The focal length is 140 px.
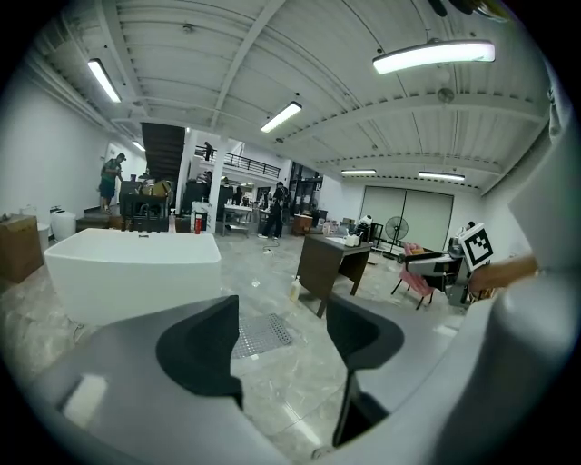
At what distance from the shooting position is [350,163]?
3.979 meters

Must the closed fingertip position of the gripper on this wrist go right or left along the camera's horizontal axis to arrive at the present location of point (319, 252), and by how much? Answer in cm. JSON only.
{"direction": "right", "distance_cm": 30.8}

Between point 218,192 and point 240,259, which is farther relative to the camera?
point 218,192

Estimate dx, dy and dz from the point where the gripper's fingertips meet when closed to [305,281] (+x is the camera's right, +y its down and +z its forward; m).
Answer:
(0.196, 0.514, 1.302)

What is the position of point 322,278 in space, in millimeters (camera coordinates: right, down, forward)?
(345, 467, 1239)

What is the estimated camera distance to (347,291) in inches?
69.87

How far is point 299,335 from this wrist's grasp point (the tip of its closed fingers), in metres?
1.217

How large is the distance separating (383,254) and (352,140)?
4.023 metres

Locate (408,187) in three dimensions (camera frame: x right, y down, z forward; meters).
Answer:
(4.614, -1.597, 4.066)

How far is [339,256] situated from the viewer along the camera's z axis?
1120mm

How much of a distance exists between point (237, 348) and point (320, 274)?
0.937 meters

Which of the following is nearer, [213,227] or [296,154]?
[213,227]

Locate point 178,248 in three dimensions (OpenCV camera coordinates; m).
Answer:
(-0.858, 0.151, 0.917)

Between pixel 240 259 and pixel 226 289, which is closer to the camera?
pixel 226 289

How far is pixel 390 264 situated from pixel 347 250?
3498mm

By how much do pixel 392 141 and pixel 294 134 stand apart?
2.335 m

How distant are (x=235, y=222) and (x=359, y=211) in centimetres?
490.2

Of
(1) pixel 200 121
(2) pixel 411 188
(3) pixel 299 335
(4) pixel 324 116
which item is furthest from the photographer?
(2) pixel 411 188

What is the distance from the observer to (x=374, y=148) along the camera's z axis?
9.290ft

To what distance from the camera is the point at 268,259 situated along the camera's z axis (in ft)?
8.203

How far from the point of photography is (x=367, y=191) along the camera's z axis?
17.490 feet

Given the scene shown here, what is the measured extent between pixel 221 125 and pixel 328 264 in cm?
402.3

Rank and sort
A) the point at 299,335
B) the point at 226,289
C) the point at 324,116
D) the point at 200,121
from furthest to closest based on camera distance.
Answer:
the point at 200,121 → the point at 324,116 → the point at 226,289 → the point at 299,335

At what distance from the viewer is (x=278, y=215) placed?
3.881 meters

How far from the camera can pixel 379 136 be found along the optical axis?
2.270 meters

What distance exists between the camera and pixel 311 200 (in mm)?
6327

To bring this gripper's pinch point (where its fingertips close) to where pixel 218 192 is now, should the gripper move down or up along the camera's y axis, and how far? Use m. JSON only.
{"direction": "up", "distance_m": 1.018}
